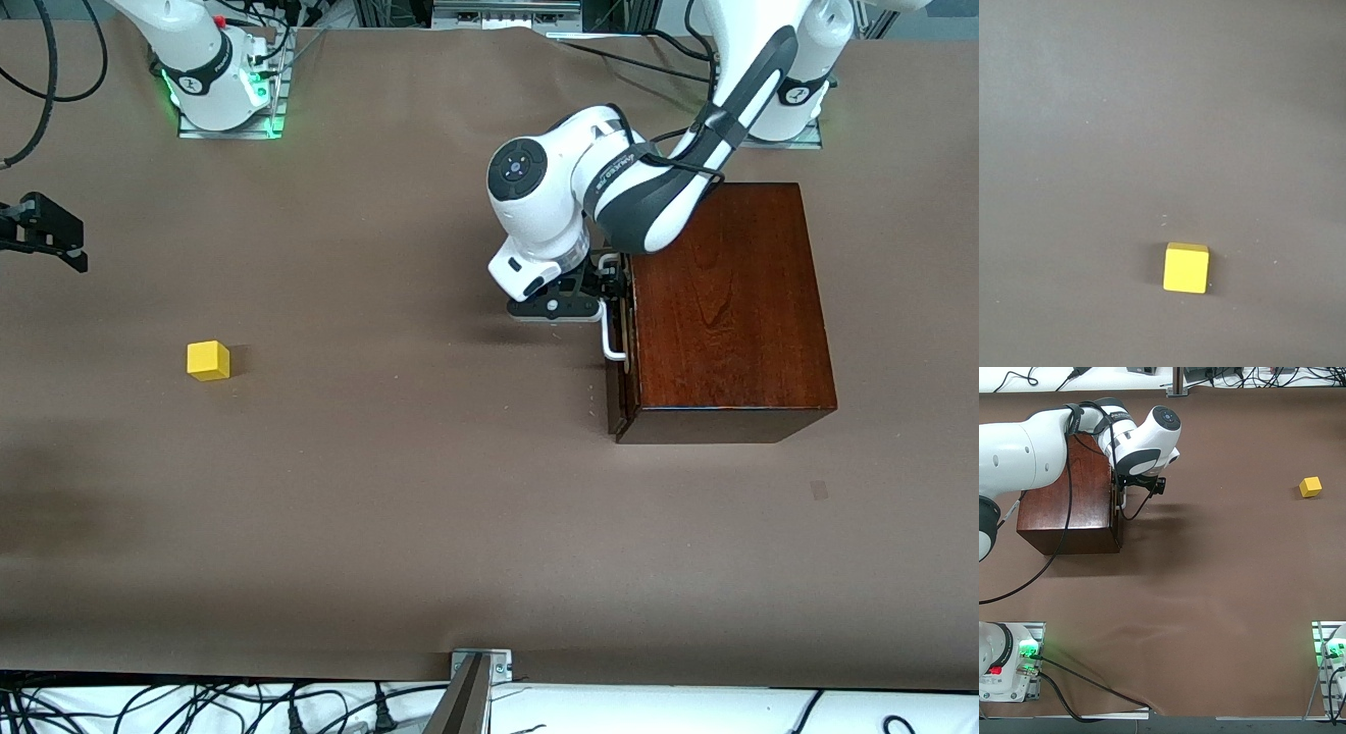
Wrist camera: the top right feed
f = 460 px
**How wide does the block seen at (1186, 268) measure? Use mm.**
roughly 52 mm

